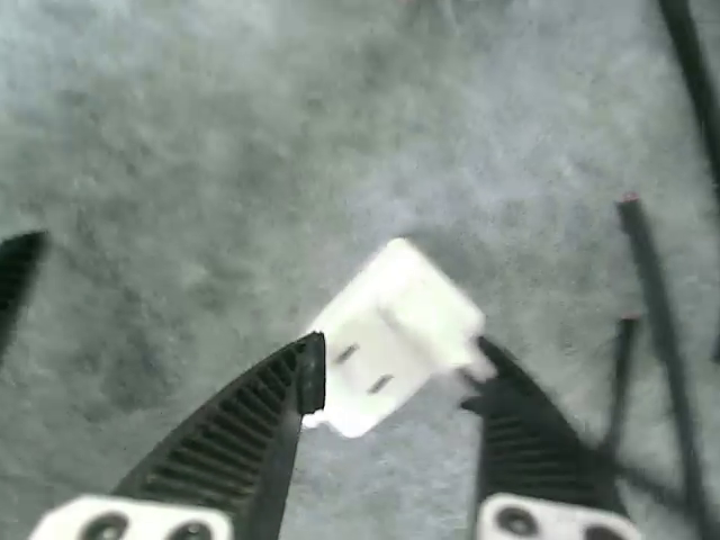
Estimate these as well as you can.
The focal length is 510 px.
The spot at (446, 79) is at a depth of 14.6 cm.
The depth of the slotted block at (388, 326) is 15.2 cm.
The spot at (277, 411) sits 10.3 cm from the camera.
The spot at (628, 386) lies at roughly 15.7 cm from the camera.
From the viewpoint of this photo, the spot at (627, 262) is 14.8 cm away.
Measured from the camera, the spot at (440, 348) is 15.2 cm away.
The distance separating the slotted block at (388, 326) and the spot at (162, 207) is roughly 7.6 cm.
